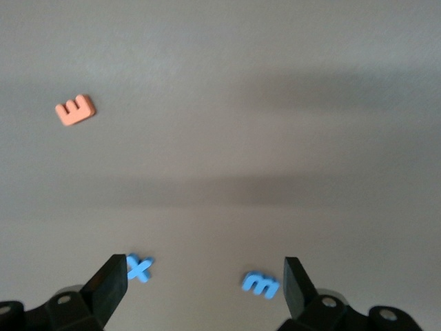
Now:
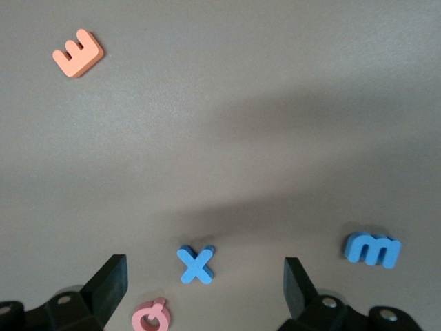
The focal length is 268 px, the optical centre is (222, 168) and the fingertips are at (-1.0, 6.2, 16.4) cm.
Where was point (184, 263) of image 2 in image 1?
[130, 266]
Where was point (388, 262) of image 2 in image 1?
[268, 295]
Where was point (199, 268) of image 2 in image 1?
[140, 271]
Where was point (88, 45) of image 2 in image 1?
[83, 107]
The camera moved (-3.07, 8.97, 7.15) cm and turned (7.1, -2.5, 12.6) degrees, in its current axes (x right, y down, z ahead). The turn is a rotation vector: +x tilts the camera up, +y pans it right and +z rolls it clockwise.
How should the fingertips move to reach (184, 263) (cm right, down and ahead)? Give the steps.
Same point in image 1: (130, 266)
Lens distortion: small
Without the rotation = (130, 266) rotated by (-7.1, 2.5, -12.6) degrees = (166, 322)
Disparity in y = 322 - 263 = 59 px
Pixels from centre = 322 - 168 = 154 px
Depth = (focal length × move down - pixels from centre × move ahead) / disparity = (268 × 8.97 - 154 × 7.15) / 59 = (2403.96 - 1101.1) / 59 = 1302.86 / 59 = 22.1 cm
Right of the camera = (x - centre x) × depth / focal length = (184 - 222) × 22.1 / 268 = -3.1 cm
Down from the camera = (y - centre y) × depth / focal length = (263 - 168) × 22.1 / 268 = 7.8 cm
From the fingertips = (right, down, depth) - fingertips = (-3.1, 7.8, 22.1) - (-1.0, 6.2, 16.4) = (-2.1, 1.6, 5.7) cm
Between the fingers? no
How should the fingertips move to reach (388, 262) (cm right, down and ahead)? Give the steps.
Same point in image 1: (268, 295)
Lens distortion: small
Without the rotation = (268, 295) rotated by (-7.1, 2.5, -12.6) degrees = (316, 324)
Disparity in x = 316 - 388 = -72 px
Pixels from centre = 316 - 222 = 94 px
Depth = (focal length × move right - pixels from centre × move ahead) / disparity = (268 × (-3.07) - 94 × 7.15) / (-72) = (-822.76 - 672.1) / (-72) = -1494.86 / (-72) = 20.8 cm
Right of the camera ≈ 13.1 cm
Down from the camera ≈ 7.4 cm
From the fingertips = (right, down, depth) - fingertips = (13.1, 7.4, 20.8) - (-1.0, 6.2, 16.4) = (14.1, 1.2, 4.4) cm
Between the fingers? no
